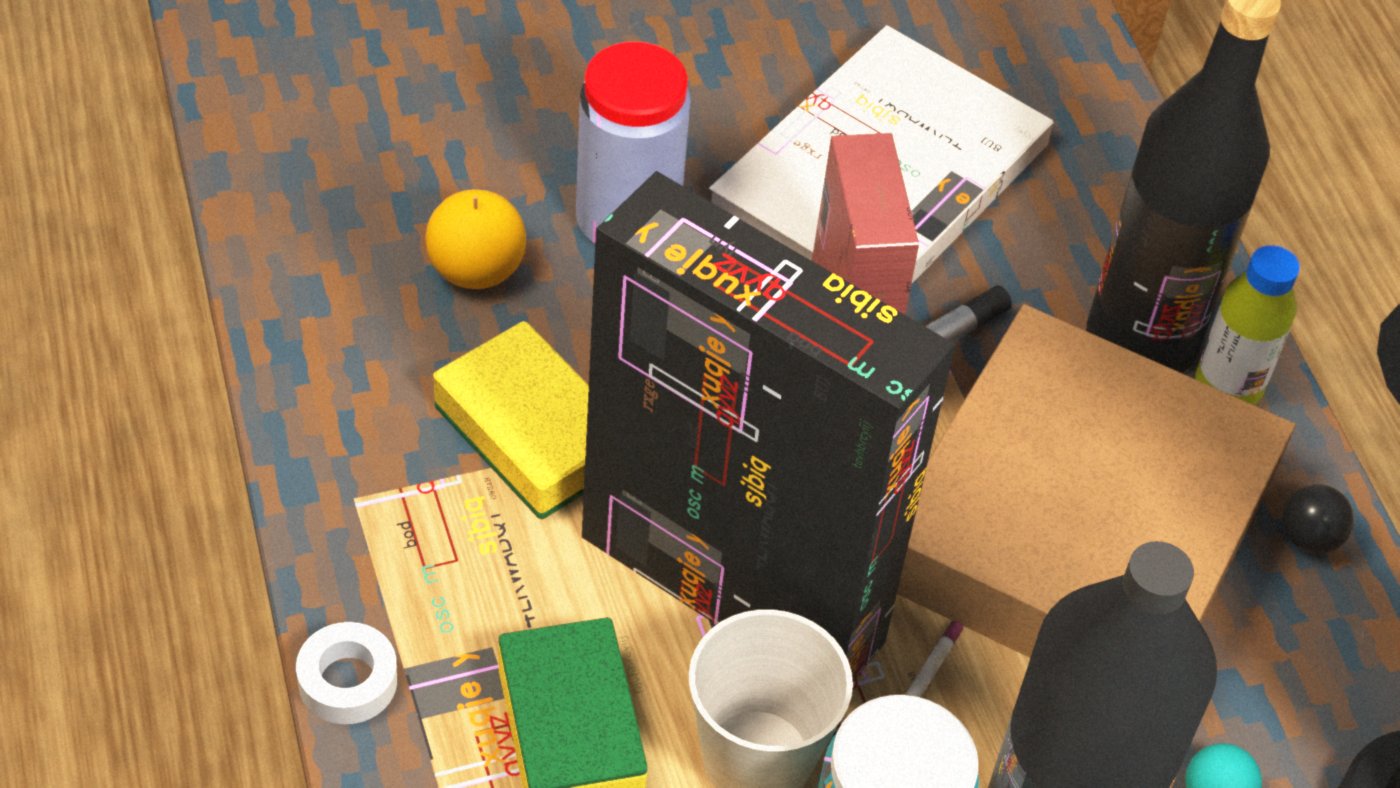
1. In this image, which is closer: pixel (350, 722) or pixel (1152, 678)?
pixel (1152, 678)
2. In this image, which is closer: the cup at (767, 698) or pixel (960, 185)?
the cup at (767, 698)
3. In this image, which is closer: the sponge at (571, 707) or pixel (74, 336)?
the sponge at (571, 707)
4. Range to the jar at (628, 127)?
153 cm
